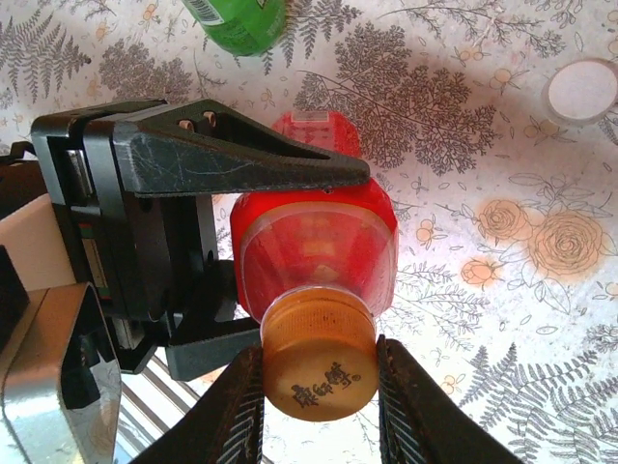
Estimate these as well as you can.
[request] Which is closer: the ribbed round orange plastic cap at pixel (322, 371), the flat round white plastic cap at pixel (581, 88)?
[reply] ribbed round orange plastic cap
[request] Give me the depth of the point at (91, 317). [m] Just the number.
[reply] 0.102
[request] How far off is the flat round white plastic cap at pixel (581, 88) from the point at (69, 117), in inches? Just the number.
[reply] 11.3
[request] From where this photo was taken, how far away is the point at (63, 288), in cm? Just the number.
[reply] 9.6
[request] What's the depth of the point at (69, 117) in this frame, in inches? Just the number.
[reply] 4.4
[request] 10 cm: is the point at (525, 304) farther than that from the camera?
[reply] yes
